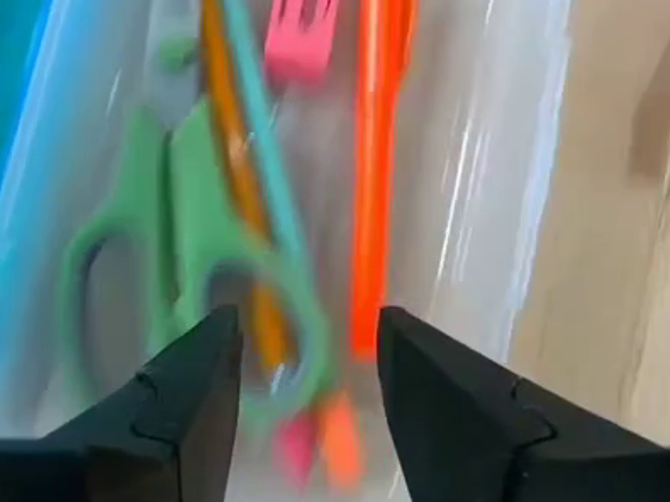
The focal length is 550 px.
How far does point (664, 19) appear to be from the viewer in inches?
8.17

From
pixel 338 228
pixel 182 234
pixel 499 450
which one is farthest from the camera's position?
pixel 338 228

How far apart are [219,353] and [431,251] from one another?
0.113 meters

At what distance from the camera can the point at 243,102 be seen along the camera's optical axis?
16.4 cm

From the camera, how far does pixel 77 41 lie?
0.167m

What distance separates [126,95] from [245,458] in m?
0.120

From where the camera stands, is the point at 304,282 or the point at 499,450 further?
the point at 304,282

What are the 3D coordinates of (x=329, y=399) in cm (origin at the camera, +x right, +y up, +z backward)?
(-0.2, -4.4, -16.4)

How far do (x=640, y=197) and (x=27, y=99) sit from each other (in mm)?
206

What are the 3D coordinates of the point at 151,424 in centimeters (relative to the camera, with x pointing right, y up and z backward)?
(-2.0, -1.9, -5.9)

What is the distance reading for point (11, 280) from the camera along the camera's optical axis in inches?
6.15

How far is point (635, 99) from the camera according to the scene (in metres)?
0.203

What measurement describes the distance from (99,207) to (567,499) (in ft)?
0.487

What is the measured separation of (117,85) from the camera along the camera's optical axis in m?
0.170

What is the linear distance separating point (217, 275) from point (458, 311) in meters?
0.078

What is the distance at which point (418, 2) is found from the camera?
189 mm

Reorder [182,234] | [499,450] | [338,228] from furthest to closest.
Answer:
[338,228] > [182,234] > [499,450]

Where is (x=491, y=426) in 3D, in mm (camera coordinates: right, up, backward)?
(18, -20, -67)

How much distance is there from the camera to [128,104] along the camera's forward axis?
0.556 ft

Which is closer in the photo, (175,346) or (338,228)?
(175,346)

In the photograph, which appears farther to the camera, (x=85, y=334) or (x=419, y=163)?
(x=419, y=163)

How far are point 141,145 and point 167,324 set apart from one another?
0.055 metres

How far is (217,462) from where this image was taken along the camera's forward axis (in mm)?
79
